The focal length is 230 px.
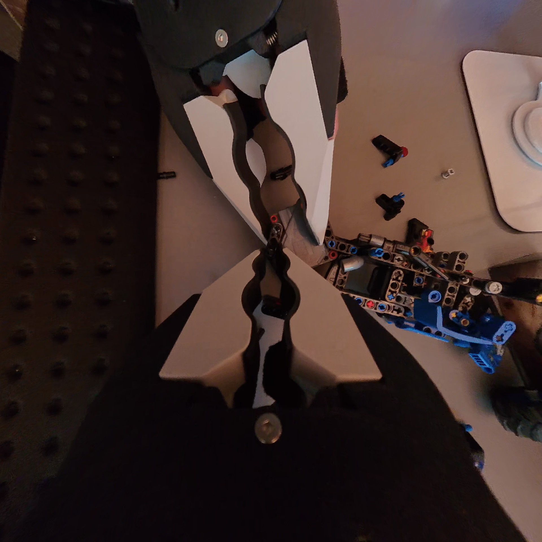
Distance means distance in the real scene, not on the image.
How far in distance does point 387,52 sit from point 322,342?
0.34 metres

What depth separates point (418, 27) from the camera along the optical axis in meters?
0.27

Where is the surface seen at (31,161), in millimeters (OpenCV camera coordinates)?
(-170, -77, 161)

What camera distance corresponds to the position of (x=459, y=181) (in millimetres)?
241

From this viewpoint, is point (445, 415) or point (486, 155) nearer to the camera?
point (445, 415)

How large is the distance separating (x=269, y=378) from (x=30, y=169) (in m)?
0.23

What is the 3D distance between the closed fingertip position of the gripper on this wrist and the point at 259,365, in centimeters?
9.4

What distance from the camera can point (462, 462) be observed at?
0.05 m

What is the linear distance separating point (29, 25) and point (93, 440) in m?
0.30

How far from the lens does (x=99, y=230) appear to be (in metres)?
0.16

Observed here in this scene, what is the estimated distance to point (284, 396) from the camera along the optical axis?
17.6cm

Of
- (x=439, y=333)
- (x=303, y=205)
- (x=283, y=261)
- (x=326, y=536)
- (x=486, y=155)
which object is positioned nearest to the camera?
(x=326, y=536)

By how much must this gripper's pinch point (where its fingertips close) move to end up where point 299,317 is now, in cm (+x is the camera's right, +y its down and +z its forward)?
(1.0, 3.2, -6.9)

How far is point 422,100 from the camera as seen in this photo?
0.826 feet

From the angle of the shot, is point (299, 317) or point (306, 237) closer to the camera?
point (299, 317)

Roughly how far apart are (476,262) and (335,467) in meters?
0.27

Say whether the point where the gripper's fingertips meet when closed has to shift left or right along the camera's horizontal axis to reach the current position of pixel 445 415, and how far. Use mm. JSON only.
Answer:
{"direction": "right", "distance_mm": 42}

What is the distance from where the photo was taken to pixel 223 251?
19.2cm

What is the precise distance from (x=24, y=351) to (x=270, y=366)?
161mm

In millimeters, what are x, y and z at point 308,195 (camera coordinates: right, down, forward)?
(22, -45, 135)

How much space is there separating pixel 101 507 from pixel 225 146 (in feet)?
0.47

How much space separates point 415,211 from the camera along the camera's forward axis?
22.7 cm

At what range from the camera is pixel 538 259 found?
193 millimetres

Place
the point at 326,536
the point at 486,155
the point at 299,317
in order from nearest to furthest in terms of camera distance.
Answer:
the point at 326,536 → the point at 299,317 → the point at 486,155

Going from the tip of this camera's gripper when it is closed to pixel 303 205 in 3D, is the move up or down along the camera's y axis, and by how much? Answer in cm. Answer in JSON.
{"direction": "up", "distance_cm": 2.6}

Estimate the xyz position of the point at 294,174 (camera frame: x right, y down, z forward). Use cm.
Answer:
(1.3, -5.5, 13.0)

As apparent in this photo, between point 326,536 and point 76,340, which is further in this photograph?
point 76,340
